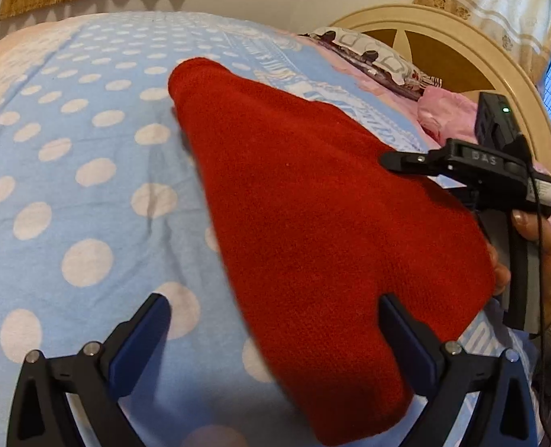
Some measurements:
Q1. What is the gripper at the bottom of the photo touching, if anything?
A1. A red piece of fabric.

Q2. how far between the blue blanket at column 76, row 152 and the pillow at column 374, row 55
A2. The estimated distance from the pillow at column 374, row 55 to the blue blanket at column 76, row 152 is 87.5 centimeters.

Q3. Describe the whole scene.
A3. A red cloth item is held over a bed covered in a light blue sheet with pale dots. Black gripper fingers are at the bottom edge, and a hand with another black gripping device is at the right. Behind them are a curved cream and brown headboard, some pink fabric, a patterned pillow-like item and part of a curtain.

Q4. Distance of the blue blanket at column 76, row 152 from the lens?
A4. Measured from the camera, the blue blanket at column 76, row 152 is 11.7 centimeters away.

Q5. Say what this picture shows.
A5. A red piece of knit-like fabric is stretched above a bed with a blue polka-dot cover, with a gripper at the bottom and another handheld device at the right.

Q6. Is pixel column 415, row 201 farther from the camera than pixel column 188, row 202? Return a boolean.
A6. true

Q7. How much farther into the scene does the pillow at column 374, row 55 lie than pixel column 81, row 294?
A7. Subtracting the depth of pixel column 81, row 294 from that of the pillow at column 374, row 55 gives 56.6 centimeters.

